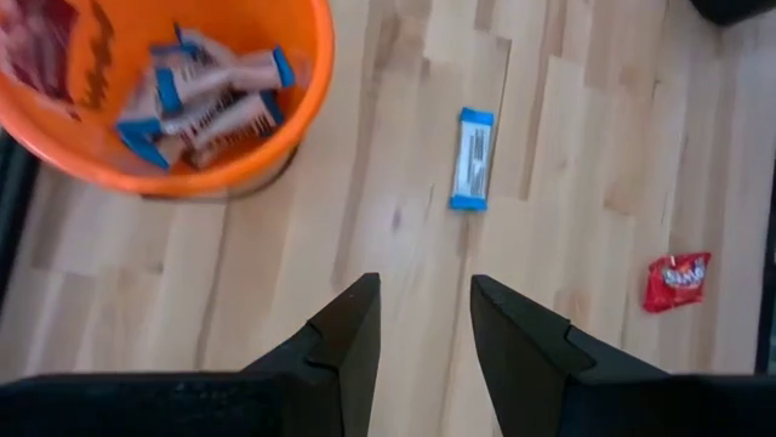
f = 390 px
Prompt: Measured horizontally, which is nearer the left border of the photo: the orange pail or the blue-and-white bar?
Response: the orange pail

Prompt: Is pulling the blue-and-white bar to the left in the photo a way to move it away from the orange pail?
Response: no

